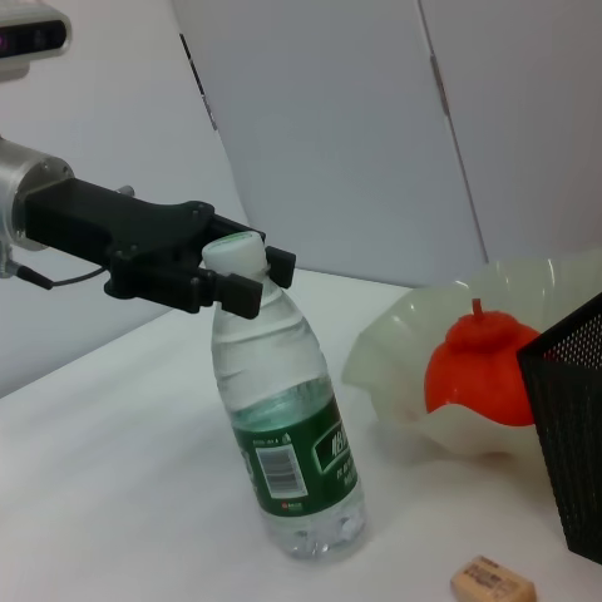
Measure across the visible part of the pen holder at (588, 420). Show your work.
Actual size ~ 11.4 cm
Edges: (575, 311), (575, 552)
Apparent size = 552 - 311 = 241 px
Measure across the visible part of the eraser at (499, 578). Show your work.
Actual size ~ 3.3 cm
Edges: (452, 578), (527, 578)
Apparent size = 527 - 452 = 75 px
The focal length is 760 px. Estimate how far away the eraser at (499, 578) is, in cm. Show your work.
Distance = focal length * actual size / apparent size = 760 * 3.3 / 75 = 33.4 cm
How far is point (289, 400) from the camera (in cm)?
39.5
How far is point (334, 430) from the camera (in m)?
0.41
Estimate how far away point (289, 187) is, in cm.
86.6
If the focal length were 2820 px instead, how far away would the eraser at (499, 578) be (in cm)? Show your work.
Distance = focal length * actual size / apparent size = 2820 * 3.3 / 75 = 124.1 cm
